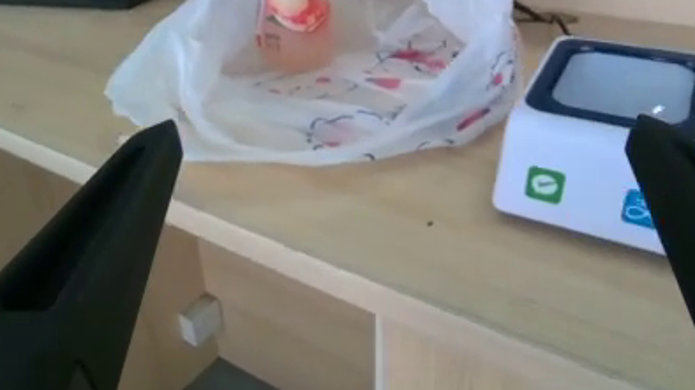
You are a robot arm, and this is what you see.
what is the distance from camera to the spot at <276, 306> minus the distance to the spot at <514, 64>
A. 0.52 metres B. 0.81 metres
=> B
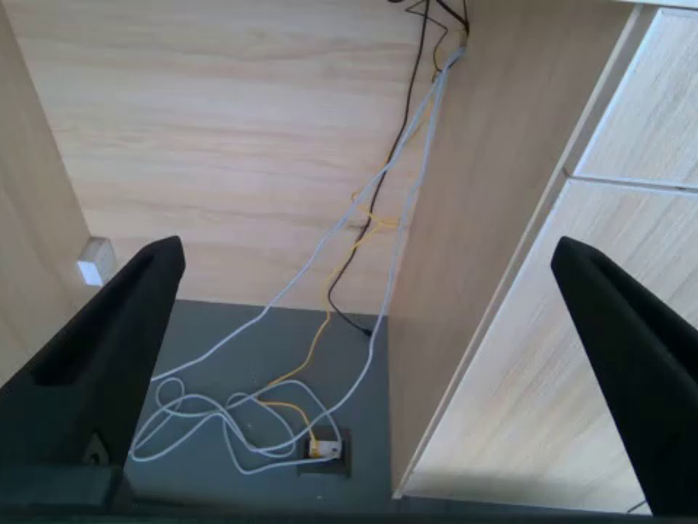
what is the distance from camera to the spot at <329, 251> minus the distance to the spot at <455, 357>
A. 0.46 metres B. 0.76 metres
=> A
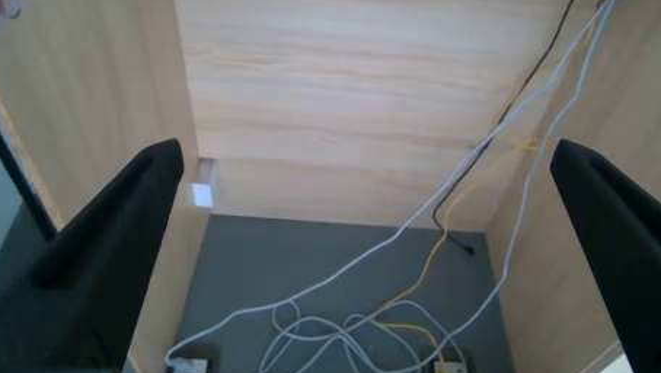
what is the distance from camera to the spot at <390, 197> minus the distance to the spot at <618, 6>
A. 0.18 metres B. 0.86 metres C. 0.40 metres D. 0.08 metres
=> C
